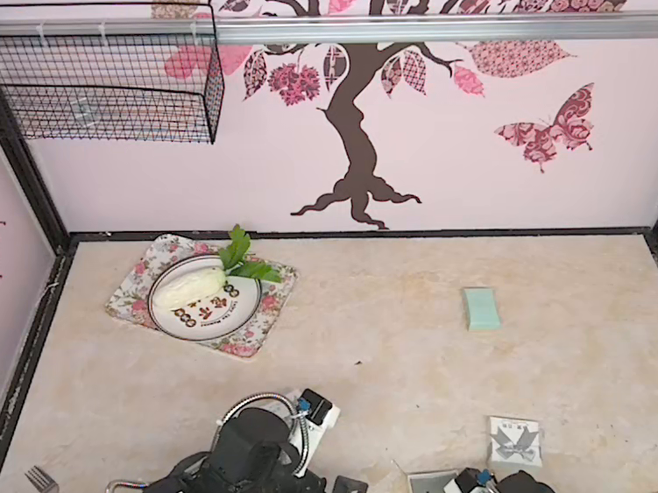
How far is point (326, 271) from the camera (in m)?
1.172
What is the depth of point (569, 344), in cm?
107.4
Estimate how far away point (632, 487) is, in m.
0.910
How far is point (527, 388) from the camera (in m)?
1.017
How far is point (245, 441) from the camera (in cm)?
61.7
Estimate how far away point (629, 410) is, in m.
0.996
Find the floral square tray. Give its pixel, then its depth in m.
(181, 287), 1.082 m
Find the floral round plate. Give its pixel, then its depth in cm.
(193, 298), 109.6 cm
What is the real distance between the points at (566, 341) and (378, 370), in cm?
33.2
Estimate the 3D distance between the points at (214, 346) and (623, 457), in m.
0.661
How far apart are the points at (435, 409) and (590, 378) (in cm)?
26.6
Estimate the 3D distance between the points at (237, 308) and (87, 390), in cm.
27.5
